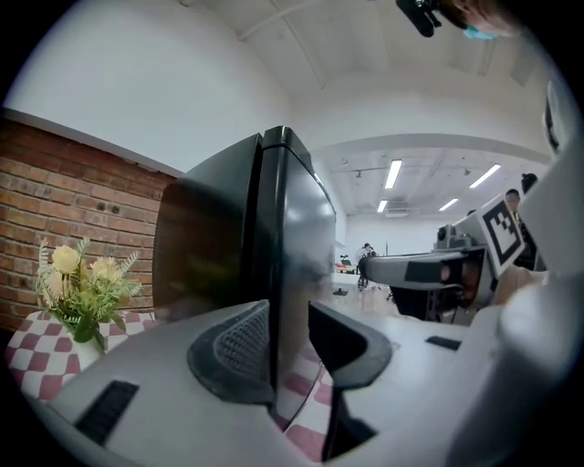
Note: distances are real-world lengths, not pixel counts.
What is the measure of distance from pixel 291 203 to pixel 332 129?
1576mm

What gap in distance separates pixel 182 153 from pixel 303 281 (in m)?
0.803

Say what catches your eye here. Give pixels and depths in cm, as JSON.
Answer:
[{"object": "fridge", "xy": [274, 227], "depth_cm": 12.2}]

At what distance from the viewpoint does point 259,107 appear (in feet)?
3.198

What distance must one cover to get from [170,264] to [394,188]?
4.790 m

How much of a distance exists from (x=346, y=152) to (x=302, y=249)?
1.559 m

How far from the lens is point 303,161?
0.168 metres

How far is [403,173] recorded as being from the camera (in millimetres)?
2758

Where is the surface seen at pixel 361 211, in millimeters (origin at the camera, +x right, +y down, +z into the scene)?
(2628, -822, 4820)

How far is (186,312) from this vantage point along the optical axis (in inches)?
6.52

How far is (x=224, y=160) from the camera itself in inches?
6.56

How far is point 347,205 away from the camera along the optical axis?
4818 mm

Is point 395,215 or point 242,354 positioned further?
point 395,215

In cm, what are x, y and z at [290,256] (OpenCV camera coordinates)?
(-0.1, 2.4, 13.6)

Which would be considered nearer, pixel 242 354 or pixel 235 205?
pixel 242 354

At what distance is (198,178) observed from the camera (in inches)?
7.61

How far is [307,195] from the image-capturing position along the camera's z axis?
7.02 inches
